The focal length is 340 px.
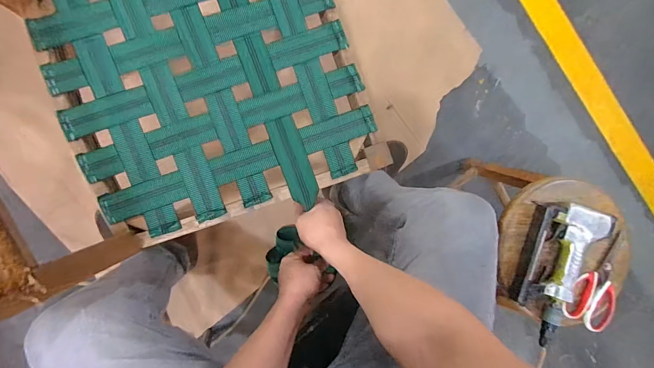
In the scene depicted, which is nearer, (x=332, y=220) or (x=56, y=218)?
(x=332, y=220)

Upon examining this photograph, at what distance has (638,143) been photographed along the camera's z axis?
1.12 meters

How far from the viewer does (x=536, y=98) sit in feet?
3.58

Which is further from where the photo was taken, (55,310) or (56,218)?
(56,218)

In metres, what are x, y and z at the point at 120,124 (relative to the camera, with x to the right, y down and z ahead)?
(-0.314, -0.091, 0.522)

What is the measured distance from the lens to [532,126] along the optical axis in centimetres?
110.5

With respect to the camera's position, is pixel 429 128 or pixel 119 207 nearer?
pixel 119 207

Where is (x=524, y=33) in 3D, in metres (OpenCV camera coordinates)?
(0.615, -0.472, 1.072)

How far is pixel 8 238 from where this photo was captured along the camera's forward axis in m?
0.35

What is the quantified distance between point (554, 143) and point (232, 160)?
3.486ft

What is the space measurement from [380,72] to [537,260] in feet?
2.20

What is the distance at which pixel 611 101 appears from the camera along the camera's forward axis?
1118 millimetres

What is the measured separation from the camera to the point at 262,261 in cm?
97.1

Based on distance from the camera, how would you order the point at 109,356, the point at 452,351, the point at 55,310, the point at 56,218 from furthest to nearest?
the point at 56,218 → the point at 55,310 → the point at 109,356 → the point at 452,351

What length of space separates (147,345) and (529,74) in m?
1.23

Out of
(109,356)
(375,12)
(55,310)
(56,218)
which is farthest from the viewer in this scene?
(375,12)

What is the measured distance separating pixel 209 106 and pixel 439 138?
0.78 metres

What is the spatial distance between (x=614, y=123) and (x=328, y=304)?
1.15m

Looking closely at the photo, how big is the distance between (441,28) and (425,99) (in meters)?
0.21

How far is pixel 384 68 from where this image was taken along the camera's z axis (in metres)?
1.03

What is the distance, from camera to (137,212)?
1.753 feet

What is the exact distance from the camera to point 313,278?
1.829 ft

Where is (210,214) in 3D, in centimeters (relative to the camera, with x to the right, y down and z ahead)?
(-18.4, 4.8, 54.4)
